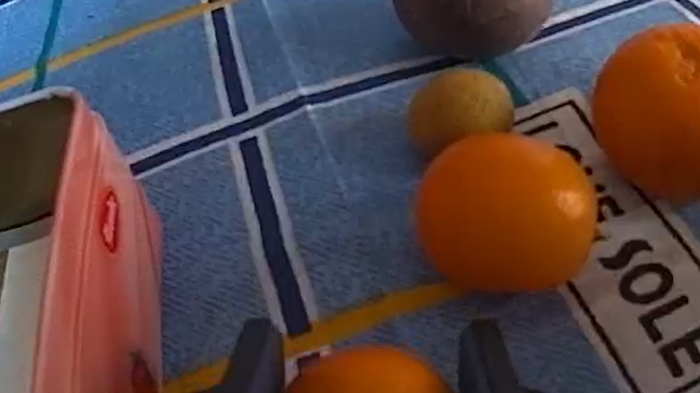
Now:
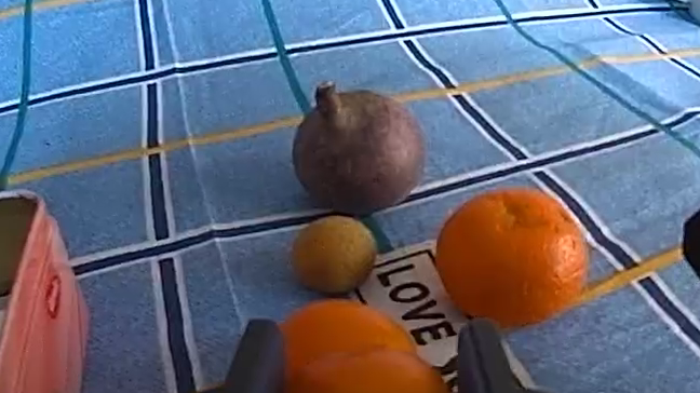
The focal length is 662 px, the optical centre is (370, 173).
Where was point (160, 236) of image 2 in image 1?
[237, 111]
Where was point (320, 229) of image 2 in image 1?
[439, 85]
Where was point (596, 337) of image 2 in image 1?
out of view
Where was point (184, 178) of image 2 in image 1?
[257, 34]
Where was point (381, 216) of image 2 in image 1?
[507, 61]
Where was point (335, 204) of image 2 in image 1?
[451, 49]
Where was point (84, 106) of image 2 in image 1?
out of view
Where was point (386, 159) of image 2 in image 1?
out of view
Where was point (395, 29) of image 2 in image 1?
out of view
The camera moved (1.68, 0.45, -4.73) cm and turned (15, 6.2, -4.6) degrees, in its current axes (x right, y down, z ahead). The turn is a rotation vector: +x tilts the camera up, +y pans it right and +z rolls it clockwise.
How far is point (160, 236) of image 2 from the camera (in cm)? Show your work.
Same point in image 1: (237, 111)
Lens distortion: too large to triangulate
Estimated depth ≈ 24.2 cm
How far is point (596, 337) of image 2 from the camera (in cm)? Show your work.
Same point in image 1: out of view, so can't triangulate
Estimated depth ≈ 19.5 cm
